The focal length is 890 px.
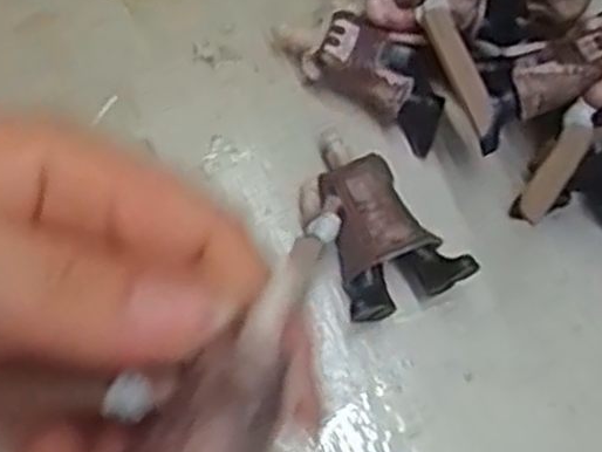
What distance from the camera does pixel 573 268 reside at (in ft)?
0.896

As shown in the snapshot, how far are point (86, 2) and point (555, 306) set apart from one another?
181 millimetres

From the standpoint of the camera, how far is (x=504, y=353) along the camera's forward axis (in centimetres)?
26.6

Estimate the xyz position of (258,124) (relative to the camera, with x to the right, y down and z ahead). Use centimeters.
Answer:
(-1.4, -3.3, 28.8)

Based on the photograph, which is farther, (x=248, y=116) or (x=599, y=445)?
(x=248, y=116)

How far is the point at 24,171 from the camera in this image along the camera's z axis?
0.538 feet

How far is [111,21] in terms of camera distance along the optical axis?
0.298 meters

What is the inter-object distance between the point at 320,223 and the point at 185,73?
7.6 cm

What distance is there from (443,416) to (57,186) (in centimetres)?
14.3

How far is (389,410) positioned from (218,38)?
0.435 feet

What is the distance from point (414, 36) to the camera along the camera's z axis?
0.273 m

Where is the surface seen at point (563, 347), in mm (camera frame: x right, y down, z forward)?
(78, 36, 266)

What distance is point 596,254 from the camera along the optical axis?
0.275m

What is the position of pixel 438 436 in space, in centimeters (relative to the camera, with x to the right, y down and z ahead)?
(4.0, 6.0, 25.8)

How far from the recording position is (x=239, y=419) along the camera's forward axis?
154 mm

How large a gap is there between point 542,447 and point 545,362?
0.081 feet

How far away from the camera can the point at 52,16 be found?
0.297 m

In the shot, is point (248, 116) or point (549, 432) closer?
point (549, 432)

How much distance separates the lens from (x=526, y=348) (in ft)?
0.873
